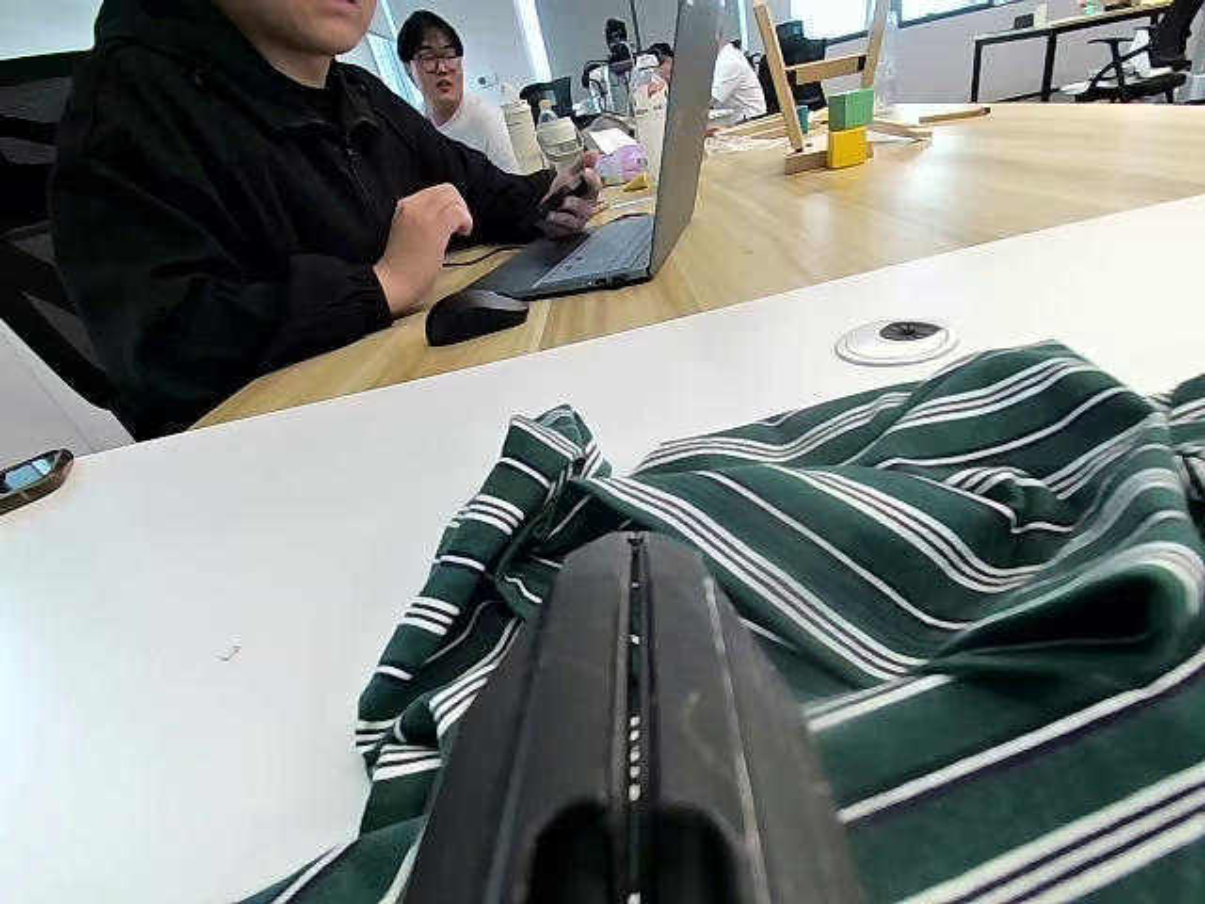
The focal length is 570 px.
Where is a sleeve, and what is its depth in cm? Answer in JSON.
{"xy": [181, 328], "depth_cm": 53.3}
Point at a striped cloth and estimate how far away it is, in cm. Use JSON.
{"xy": [955, 554], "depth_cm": 14.1}
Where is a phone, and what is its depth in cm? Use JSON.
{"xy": [34, 479], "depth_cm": 40.2}
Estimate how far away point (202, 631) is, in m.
0.23
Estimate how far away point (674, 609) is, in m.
0.07
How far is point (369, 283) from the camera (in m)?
0.60
